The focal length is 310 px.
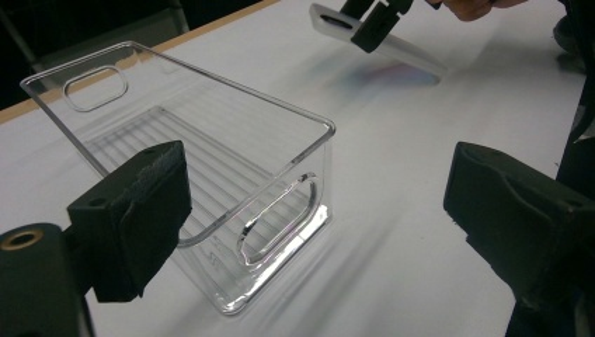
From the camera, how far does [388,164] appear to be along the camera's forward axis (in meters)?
0.240

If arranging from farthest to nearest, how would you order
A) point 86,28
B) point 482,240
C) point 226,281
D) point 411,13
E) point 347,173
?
1. point 86,28
2. point 411,13
3. point 347,173
4. point 226,281
5. point 482,240

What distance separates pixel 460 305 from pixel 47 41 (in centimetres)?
182.8

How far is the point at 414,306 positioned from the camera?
0.160 m

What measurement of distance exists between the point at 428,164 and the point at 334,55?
8.97 inches

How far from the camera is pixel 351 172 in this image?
0.238 metres

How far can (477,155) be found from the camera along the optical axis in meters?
0.084

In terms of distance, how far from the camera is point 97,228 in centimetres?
6.2

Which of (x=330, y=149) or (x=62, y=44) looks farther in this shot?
(x=62, y=44)

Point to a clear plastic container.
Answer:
(211, 162)

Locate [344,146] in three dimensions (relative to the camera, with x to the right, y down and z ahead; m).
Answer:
(0.040, -0.019, 0.261)

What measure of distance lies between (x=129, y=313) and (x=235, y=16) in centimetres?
59.6

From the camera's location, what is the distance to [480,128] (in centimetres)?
26.4

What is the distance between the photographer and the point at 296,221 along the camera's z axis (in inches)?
6.85

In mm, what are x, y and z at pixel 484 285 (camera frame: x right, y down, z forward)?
(102, 63, 164)

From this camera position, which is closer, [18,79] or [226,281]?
[226,281]

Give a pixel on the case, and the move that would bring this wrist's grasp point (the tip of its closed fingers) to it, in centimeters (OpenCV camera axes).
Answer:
(400, 48), offset (10.0, -11.8, 20.1)

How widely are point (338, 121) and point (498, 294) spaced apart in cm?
18.4

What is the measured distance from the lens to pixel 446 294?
0.533 feet
